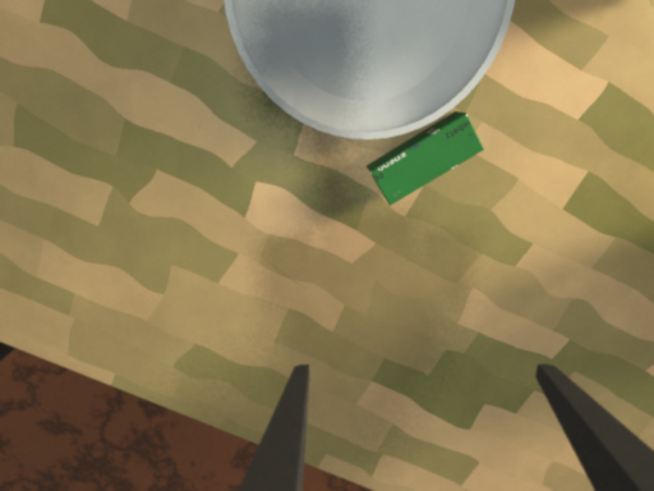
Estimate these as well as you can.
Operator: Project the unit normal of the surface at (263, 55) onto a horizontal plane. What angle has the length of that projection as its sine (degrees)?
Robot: 35°.
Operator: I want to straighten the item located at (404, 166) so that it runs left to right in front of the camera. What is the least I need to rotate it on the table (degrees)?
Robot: 32°.
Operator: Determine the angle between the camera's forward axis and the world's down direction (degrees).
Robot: 19°.
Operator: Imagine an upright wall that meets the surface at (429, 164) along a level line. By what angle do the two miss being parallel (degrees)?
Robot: 90°.
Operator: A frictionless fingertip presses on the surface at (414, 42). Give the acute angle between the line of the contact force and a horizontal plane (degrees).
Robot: 90°.
